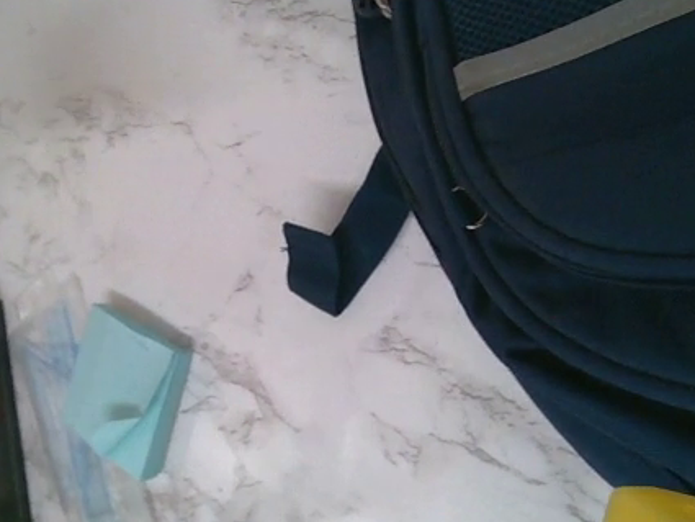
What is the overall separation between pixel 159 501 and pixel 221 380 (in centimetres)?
8.9

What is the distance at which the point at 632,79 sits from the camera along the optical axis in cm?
15.1

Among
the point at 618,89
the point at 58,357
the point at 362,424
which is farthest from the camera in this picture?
the point at 58,357

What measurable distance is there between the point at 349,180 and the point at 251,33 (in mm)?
100

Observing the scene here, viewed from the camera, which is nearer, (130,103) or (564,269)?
(564,269)

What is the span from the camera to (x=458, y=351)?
26.4cm

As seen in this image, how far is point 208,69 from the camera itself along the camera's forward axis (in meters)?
0.341

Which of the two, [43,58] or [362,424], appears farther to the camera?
[43,58]

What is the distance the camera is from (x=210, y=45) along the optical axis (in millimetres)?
341

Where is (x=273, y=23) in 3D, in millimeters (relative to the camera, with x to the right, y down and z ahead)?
(-37, -119, 318)

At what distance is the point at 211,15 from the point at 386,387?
0.217 metres

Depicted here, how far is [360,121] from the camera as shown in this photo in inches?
11.42

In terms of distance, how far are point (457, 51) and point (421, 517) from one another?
0.189 metres

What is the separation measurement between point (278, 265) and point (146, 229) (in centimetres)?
10.1

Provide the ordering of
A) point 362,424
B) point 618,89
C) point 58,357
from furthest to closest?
point 58,357 > point 362,424 > point 618,89

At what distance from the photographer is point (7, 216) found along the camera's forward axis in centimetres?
44.9

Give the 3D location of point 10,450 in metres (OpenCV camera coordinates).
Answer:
(-0.235, 0.133, 0.422)

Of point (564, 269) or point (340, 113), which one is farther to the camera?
point (340, 113)

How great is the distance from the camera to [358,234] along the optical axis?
274 millimetres

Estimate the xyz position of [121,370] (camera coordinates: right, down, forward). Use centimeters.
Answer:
(-12.9, 6.2, 35.3)

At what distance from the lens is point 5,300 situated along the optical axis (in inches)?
17.68

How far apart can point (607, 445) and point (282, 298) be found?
0.162m

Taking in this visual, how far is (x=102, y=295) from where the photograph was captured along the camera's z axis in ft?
1.270
